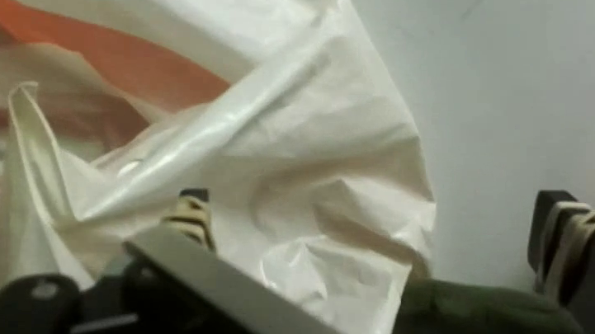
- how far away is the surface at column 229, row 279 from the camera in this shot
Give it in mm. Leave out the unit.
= 104
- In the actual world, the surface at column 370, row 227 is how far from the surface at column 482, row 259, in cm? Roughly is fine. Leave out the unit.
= 8
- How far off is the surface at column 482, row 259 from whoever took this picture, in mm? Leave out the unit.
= 292
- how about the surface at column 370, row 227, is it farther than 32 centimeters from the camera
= no
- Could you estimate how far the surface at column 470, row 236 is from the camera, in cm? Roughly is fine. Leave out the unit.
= 29
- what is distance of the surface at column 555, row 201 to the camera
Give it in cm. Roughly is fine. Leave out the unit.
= 16
